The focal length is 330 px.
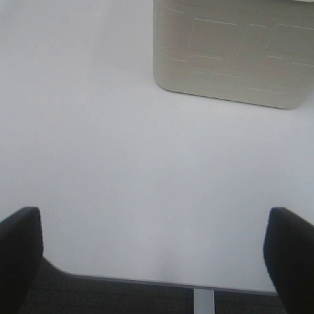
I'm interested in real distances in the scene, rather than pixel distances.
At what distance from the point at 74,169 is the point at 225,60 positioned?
221 millimetres

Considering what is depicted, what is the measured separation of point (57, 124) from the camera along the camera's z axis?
0.42 meters

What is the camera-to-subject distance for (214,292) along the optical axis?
1.094 feet

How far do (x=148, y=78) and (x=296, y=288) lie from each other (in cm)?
41.4

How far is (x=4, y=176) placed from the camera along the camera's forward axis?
0.38 m

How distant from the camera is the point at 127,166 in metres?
0.40

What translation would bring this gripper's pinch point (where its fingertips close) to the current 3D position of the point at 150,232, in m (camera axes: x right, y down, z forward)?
(-0.007, 0.055, 0.238)

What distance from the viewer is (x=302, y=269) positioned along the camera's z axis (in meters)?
0.10

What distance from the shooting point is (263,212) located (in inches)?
14.98

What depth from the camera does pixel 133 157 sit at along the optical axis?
41.2 cm

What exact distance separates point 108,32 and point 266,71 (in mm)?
264

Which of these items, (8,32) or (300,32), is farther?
(8,32)

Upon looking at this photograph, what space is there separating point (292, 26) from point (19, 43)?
378 mm

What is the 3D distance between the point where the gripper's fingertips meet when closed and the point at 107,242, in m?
0.24

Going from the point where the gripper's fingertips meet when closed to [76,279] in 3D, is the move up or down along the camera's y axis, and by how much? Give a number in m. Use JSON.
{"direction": "down", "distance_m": 0.095}

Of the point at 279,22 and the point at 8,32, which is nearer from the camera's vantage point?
the point at 279,22

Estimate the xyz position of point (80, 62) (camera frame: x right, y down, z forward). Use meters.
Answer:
(-0.113, -0.138, 0.478)

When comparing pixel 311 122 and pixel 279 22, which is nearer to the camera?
pixel 279 22

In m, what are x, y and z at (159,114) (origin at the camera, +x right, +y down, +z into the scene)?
(0.004, -0.060, 0.452)

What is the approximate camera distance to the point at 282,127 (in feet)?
1.49

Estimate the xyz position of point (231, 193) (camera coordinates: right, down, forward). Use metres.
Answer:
(0.089, 0.043, 0.393)

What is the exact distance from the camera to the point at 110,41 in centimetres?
51.0

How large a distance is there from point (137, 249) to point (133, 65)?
0.28 meters

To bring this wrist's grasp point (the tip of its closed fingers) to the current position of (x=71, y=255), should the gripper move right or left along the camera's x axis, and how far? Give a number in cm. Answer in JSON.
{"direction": "left", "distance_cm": 8.7}

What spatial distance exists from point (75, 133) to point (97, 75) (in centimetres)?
10.3
